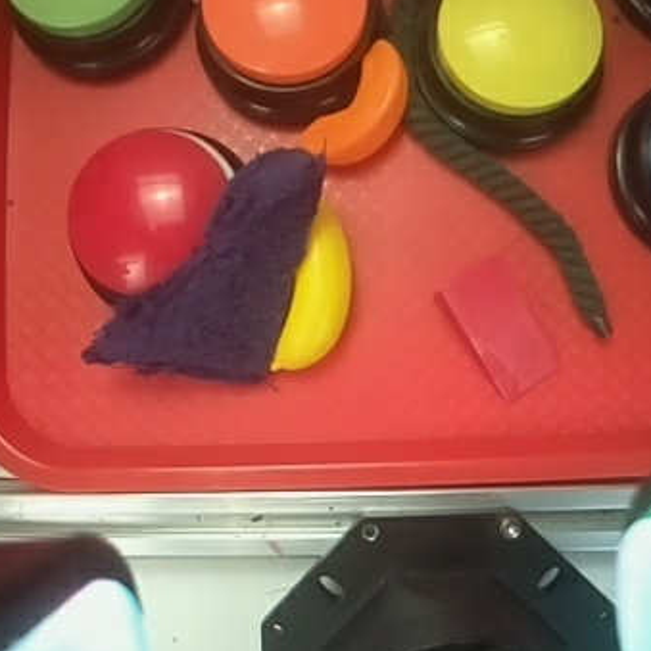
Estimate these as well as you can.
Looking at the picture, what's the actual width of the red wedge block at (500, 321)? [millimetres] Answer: Around 31 mm
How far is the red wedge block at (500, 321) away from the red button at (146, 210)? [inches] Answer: Around 6.1 in
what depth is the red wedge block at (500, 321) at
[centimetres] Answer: Around 27.9 cm
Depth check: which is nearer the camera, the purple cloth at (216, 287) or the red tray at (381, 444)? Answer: The purple cloth
